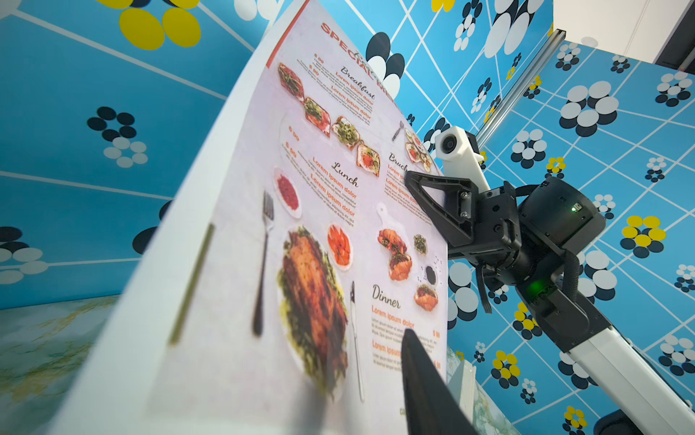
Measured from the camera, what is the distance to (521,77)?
773mm

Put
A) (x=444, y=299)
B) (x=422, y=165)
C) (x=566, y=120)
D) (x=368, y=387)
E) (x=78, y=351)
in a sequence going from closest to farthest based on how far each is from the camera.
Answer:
(x=368, y=387), (x=444, y=299), (x=422, y=165), (x=78, y=351), (x=566, y=120)

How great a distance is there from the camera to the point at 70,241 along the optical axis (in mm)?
305

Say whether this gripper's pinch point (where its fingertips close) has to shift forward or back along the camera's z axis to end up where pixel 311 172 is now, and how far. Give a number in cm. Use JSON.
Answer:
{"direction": "forward", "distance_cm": 4.7}

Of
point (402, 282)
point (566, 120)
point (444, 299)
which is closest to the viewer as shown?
point (402, 282)

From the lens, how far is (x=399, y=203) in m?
0.21

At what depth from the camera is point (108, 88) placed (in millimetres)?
248

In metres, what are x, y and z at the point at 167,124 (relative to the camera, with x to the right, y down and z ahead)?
(-0.235, -0.091, 0.296)

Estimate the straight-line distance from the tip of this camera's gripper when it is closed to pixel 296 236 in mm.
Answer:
51

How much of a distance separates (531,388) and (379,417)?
0.89 meters

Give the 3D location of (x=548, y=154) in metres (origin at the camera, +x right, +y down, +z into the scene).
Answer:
(0.567, -0.139, 0.730)

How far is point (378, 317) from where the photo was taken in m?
0.15

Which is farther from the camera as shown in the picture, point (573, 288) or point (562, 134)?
point (562, 134)

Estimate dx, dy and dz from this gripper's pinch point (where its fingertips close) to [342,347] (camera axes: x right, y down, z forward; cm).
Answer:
(-0.8, 1.4, 2.2)

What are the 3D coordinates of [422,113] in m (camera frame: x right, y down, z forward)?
(0.155, -0.206, 0.589)

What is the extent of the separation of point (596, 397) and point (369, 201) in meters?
0.92

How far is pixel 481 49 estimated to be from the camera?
58.1cm

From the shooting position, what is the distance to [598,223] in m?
0.26

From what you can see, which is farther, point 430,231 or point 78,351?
point 78,351

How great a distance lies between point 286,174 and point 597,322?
358 millimetres

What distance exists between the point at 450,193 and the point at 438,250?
6.2 cm

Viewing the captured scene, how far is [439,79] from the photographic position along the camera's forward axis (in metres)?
0.55

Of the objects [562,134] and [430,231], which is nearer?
[430,231]

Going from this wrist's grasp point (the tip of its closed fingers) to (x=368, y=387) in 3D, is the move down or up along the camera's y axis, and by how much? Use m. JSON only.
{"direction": "down", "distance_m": 0.035}

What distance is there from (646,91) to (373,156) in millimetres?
860

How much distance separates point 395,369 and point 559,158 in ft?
2.73

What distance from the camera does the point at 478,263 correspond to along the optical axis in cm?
26.8
